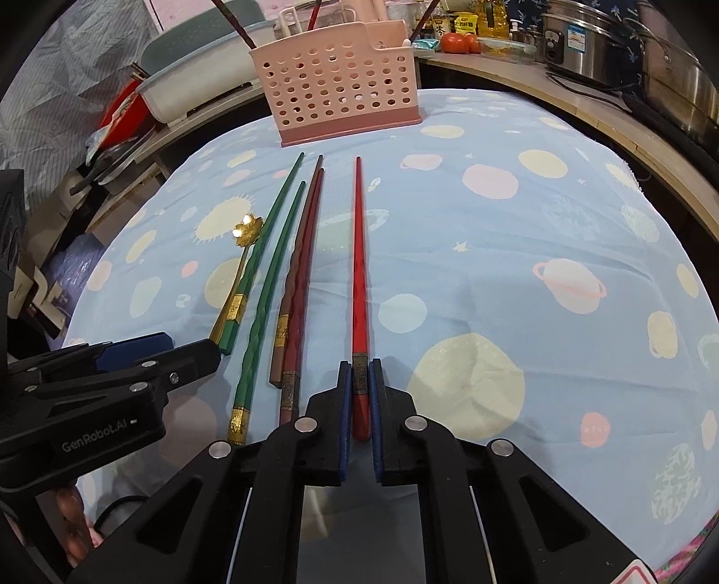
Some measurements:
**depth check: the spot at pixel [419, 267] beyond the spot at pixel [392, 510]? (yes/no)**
yes

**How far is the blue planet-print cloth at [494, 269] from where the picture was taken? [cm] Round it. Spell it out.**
fifteen centimetres

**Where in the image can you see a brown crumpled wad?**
not in frame

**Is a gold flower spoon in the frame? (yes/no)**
yes

